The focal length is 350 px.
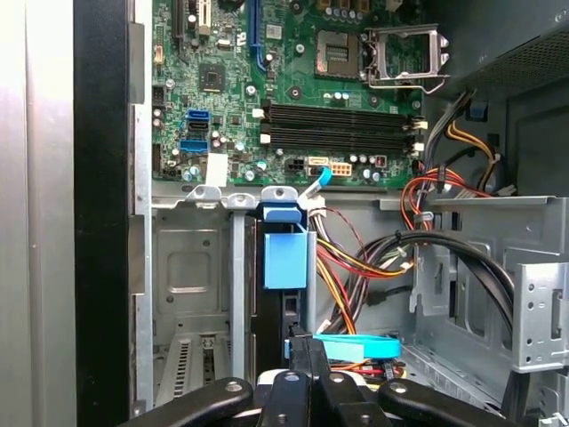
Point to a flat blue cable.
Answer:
[356, 345]

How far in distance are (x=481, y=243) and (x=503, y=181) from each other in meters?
0.135

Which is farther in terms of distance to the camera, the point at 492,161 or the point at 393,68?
the point at 393,68

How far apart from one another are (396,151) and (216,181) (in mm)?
179

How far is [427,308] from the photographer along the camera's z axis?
296mm

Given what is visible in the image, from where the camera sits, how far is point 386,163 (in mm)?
321

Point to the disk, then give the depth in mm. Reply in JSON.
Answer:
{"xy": [284, 258], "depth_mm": 166}

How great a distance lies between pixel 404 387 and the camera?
0.340ft

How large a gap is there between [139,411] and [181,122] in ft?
0.701

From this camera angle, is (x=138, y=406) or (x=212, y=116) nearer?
(x=138, y=406)

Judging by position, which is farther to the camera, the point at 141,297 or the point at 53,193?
the point at 53,193

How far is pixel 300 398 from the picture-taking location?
96mm

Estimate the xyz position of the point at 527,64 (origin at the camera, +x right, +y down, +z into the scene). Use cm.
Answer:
(19.0, -12.0, 27.1)

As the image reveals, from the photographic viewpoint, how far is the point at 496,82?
310 millimetres

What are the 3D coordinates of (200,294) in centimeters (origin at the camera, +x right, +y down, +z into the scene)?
(-7.4, 6.7, 31.0)

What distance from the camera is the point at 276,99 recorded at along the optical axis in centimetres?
30.4

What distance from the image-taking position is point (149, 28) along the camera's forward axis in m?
0.142

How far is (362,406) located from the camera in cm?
9.1

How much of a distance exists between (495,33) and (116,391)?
0.328m
